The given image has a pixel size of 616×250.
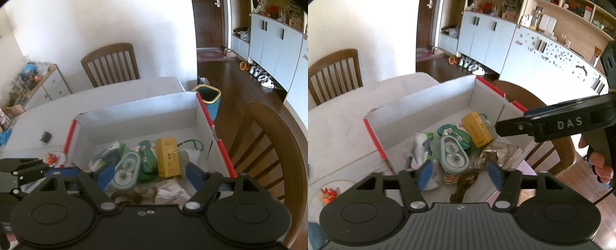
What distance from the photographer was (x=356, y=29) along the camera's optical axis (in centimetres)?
63.2

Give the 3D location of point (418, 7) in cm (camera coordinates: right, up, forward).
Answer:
(-77.8, 227.3, 191.5)

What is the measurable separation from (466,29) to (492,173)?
8.073 feet

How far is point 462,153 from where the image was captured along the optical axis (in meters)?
0.265

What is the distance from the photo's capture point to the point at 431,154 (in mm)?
245

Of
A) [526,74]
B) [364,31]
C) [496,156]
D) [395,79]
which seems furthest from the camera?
[526,74]

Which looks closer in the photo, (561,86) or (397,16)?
(397,16)

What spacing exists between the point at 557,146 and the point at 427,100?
44.3 centimetres

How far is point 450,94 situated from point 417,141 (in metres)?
0.139

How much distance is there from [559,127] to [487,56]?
2166 mm

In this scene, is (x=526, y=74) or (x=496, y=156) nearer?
(x=496, y=156)

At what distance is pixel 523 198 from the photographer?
0.250 m

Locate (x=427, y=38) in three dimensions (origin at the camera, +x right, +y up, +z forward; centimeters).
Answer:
(-70.2, 190.9, 256.0)

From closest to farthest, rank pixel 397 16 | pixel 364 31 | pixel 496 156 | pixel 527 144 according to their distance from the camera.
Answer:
1. pixel 496 156
2. pixel 527 144
3. pixel 364 31
4. pixel 397 16

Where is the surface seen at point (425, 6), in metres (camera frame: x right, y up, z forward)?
(-0.669, 2.346, 1.970)

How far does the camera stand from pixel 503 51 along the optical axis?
1706mm

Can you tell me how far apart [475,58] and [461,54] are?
15.55 inches

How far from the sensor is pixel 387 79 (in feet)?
1.517

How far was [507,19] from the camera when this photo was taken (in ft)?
4.992

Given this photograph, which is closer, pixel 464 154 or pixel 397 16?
pixel 464 154

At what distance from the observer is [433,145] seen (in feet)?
0.859

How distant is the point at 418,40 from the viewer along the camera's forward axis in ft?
8.081
